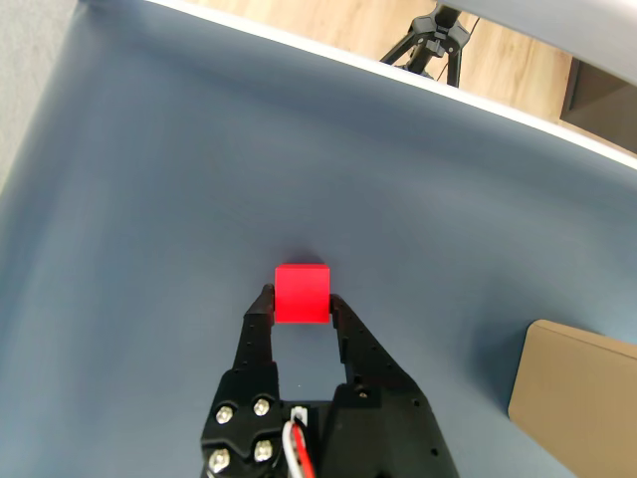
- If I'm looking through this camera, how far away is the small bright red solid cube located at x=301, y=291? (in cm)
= 14.0
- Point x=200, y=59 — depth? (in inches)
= 6.6
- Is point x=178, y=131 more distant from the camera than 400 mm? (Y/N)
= N
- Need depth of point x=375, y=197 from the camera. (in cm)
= 16.6
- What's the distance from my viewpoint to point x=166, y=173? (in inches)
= 6.5
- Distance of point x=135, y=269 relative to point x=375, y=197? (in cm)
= 16.6
